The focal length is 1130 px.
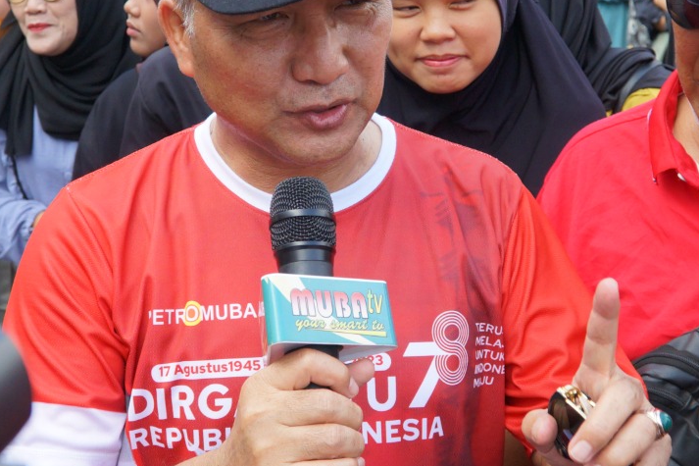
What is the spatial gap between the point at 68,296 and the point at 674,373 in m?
0.94

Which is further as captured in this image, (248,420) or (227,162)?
(227,162)

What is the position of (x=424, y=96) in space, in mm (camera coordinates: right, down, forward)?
(177, -325, 2667)

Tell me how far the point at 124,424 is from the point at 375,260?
0.43 m

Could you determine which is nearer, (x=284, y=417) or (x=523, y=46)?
(x=284, y=417)

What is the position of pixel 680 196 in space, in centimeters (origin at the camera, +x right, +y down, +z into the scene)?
(58, -6, 197)

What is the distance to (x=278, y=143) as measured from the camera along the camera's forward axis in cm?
162

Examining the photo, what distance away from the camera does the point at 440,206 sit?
1716mm

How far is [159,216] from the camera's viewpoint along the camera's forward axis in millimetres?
1637

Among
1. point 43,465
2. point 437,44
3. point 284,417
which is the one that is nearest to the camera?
point 284,417

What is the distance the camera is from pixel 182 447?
5.27 feet

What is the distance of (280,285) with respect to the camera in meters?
1.30

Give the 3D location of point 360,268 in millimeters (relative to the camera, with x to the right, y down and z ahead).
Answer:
(16, 50, 1650)

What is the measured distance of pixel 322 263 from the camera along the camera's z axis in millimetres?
1383

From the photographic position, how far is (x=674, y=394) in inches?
70.5

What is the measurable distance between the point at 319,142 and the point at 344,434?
48 cm

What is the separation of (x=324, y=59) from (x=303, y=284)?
1.34ft

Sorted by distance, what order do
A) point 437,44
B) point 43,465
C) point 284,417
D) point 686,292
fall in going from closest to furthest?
1. point 284,417
2. point 43,465
3. point 686,292
4. point 437,44

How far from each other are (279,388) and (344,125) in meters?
0.46

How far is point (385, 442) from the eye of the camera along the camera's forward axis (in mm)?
1626

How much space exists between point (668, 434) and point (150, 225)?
0.82 metres

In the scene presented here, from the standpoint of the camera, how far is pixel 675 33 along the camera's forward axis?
6.43ft

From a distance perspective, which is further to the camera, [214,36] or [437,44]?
[437,44]
